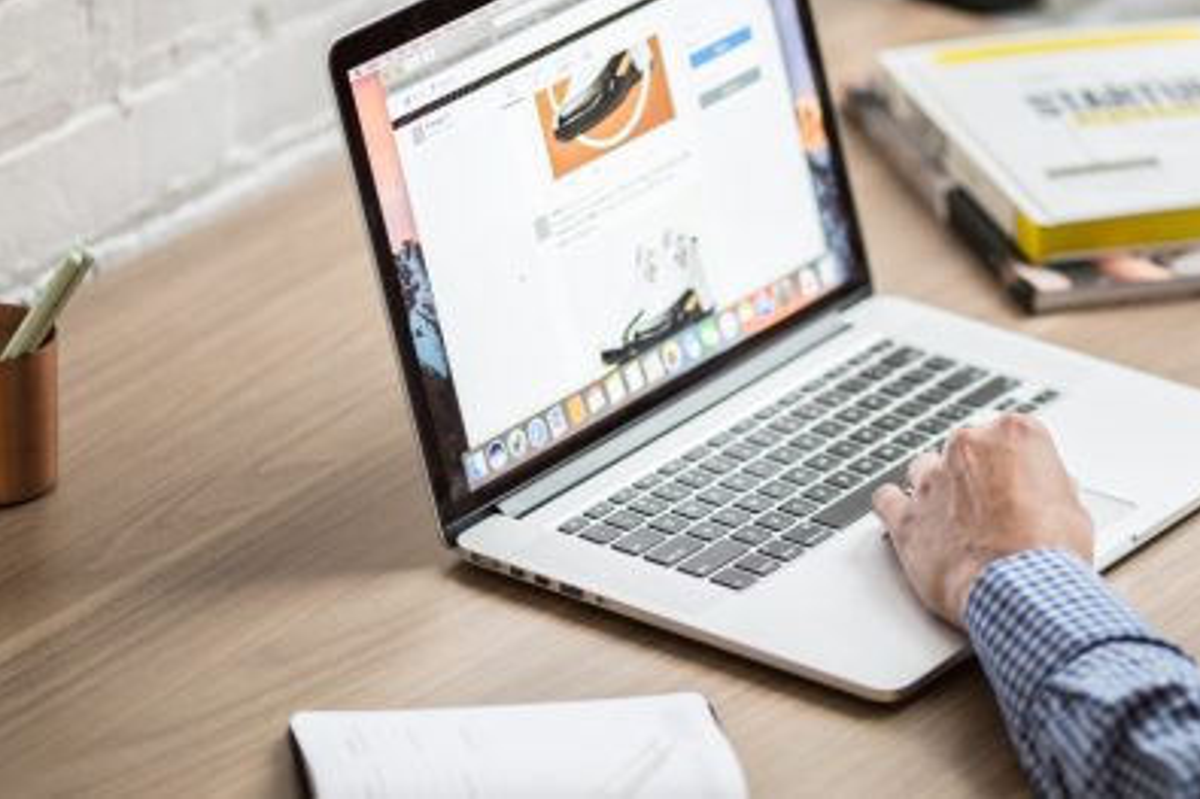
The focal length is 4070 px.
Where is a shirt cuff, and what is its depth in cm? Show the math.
Location: (1043, 621)
Edges: (970, 630), (1137, 615)
Size in the image = sqrt((1137 - 970)^2 + (630 - 615)^2) = 168 px
Real size ≈ 6.4 cm
Distance = focal length * real size / size in the image = 4070 * 6.4 / 168 = 155.0 cm
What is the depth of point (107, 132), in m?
1.937
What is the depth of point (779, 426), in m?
1.746
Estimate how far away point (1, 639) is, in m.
1.612
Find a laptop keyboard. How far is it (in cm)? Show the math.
Location: (797, 463)
Edges: (572, 536), (1052, 390)
Size in the image = sqrt((1052 - 572)^2 + (536 - 390)^2) = 502 px
Real size ≈ 21.1 cm
Distance = focal length * real size / size in the image = 4070 * 21.1 / 502 = 171.1 cm
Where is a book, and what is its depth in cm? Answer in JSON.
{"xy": [1128, 135], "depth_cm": 196.1}
